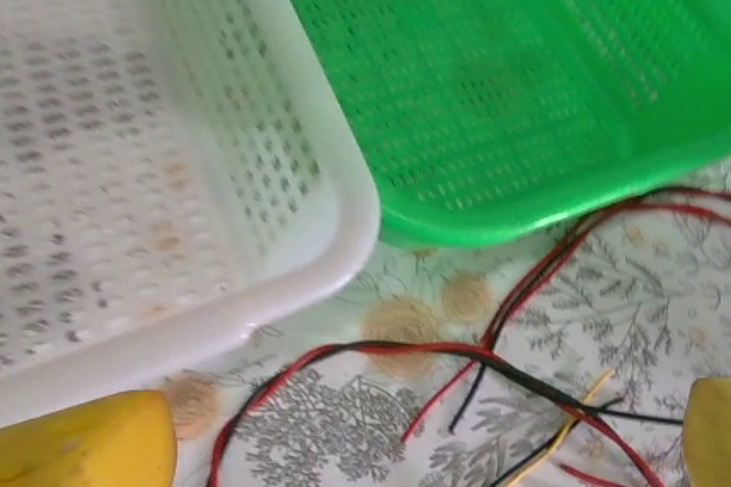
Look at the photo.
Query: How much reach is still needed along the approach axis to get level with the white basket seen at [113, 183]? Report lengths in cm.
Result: 22 centimeters
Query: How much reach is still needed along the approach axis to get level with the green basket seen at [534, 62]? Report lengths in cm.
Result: 37 centimeters
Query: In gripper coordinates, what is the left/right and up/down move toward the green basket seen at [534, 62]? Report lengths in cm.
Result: Right 8 centimeters, down 5 centimeters
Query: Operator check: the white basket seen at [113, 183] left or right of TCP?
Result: Left
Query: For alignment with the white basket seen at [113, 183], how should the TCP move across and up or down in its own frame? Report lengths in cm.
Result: Left 15 centimeters, down 8 centimeters
